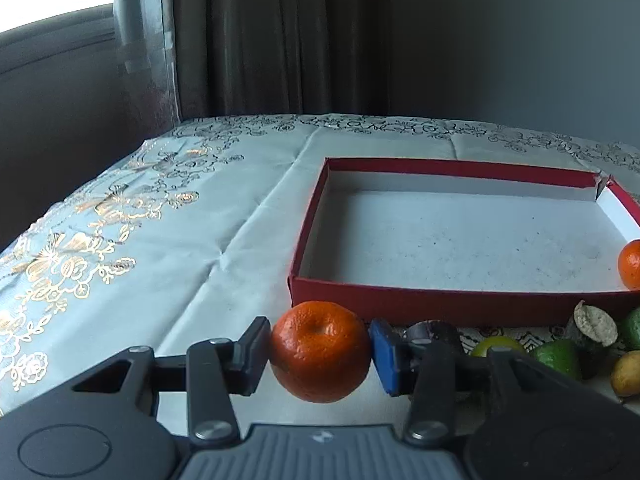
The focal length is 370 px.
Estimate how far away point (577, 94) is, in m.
0.897
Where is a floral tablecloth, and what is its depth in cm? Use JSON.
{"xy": [214, 219], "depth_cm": 33.9}
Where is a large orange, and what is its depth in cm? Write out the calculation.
Pixel: (320, 351)
Edges: (270, 352), (371, 352)
Span in the image = 371 - 270 = 101 px
True span: about 3.6 cm
Distance = focal length * true span / span in the image = 370 * 3.6 / 101 = 13.2 cm
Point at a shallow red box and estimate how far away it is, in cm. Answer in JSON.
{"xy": [431, 305], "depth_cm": 20.4}
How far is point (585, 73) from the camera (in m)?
0.848
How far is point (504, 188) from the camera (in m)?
0.350
